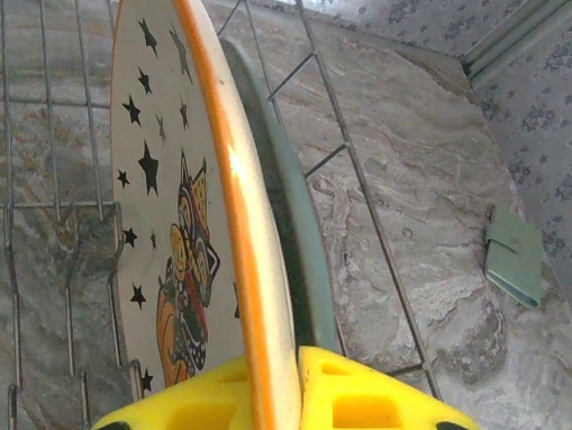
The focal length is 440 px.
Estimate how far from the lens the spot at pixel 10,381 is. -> 0.244 meters
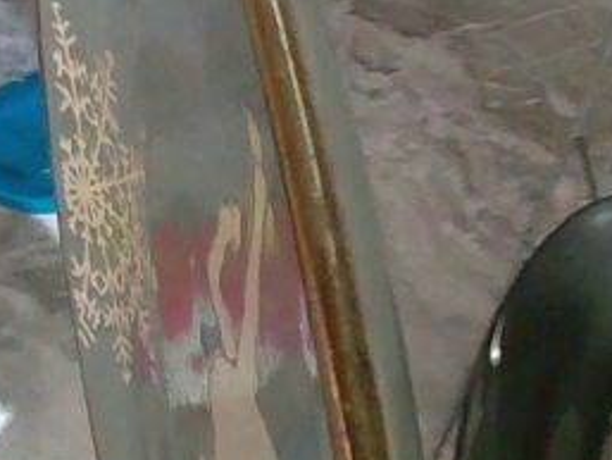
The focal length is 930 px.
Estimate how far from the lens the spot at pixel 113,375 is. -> 0.207 meters
